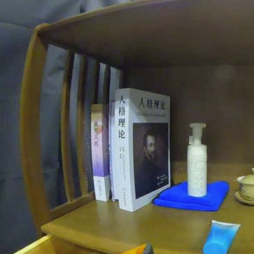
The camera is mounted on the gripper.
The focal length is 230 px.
1. what depth is the spot at pixel (101,0) at
Give it in centimetres. Round it.
Its depth is about 123 cm.
2. Distance, the spot at pixel (102,237) to the spot at pixel (199,105)? Give it in centimetres. Round it.
43 cm or so.
3. Of the spot at pixel (199,105) and the spot at pixel (102,237), which one is farther from the camera?
The spot at pixel (199,105) is the farther one.
